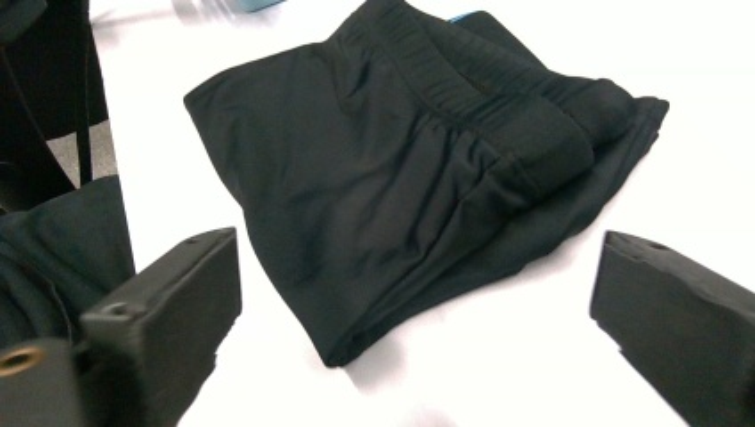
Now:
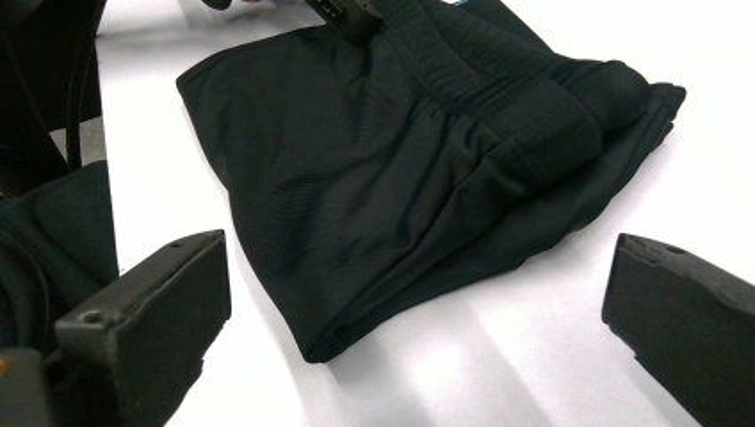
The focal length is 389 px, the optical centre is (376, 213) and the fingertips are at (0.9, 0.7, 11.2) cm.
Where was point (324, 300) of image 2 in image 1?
[341, 309]
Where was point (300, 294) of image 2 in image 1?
[318, 305]
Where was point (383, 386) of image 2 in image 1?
[398, 387]
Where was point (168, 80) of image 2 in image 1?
[174, 97]
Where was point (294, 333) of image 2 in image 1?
[314, 341]
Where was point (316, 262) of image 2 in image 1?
[331, 273]
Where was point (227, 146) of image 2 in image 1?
[237, 162]
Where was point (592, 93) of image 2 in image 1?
[582, 109]
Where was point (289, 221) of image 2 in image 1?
[303, 234]
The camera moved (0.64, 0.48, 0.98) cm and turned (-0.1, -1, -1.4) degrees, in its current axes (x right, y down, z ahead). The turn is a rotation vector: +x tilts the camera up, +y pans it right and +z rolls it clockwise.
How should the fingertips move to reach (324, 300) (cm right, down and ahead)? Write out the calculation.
Match in image 1: (341, 309)
Lens distortion: small
Corrected for the turn = (341, 309) rotated by (0.1, 1, 1.4) degrees = (346, 307)
Shift in x = 346 − 324 = 22 px
Pixels from centre = 346 − 376 = -30 px
Depth = (focal length × move right − pixels from centre × move ahead) ÷ shift = (389 × 0.64 − (-30) × 0.98) ÷ 22 = (248.96 − (-29.4)) ÷ 22 = 278.36 ÷ 22 = 12.7 cm
Right of the camera = (x − centre x) × depth ÷ focal length = (324 − 376) × 12.7 ÷ 389 = -1.7 cm
Down from the camera = (y − centre y) × depth ÷ focal length = (300 − 213) × 12.7 ÷ 389 = 2.8 cm
Offset = (right, down, depth) − fingertips = (-1.7, 2.8, 12.7) − (0.9, 0.7, 11.2) = (-2.6, 2.1, 1.5) cm
Between the fingers? no
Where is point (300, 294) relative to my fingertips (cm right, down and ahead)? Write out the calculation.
Match in image 1: (318, 305)
Lens distortion: small
Corrected for the turn = (318, 305) rotated by (0.1, 1, 1.4) degrees = (323, 303)
Shift in x = 323 − 300 = 23 px
Pixels from centre = 323 − 376 = -53 px
Depth = (focal length × move right − pixels from centre × move ahead) ÷ shift = (389 × 0.64 − (-53) × 0.98) ÷ 23 = (248.96 − (-51.94)) ÷ 23 = 300.9 ÷ 23 = 13.1 cm
Right of the camera = (x − centre x) × depth ÷ focal length = (300 − 376) × 13.1 ÷ 389 = -2.6 cm
Down from the camera = (y − centre y) × depth ÷ focal length = (294 − 213) × 13.1 ÷ 389 = 2.7 cm
Offset = (right, down, depth) − fingertips = (-2.6, 2.7, 13.1) − (0.9, 0.7, 11.2) = (-3.5, 2.0, 1.9) cm
Between the fingers? no
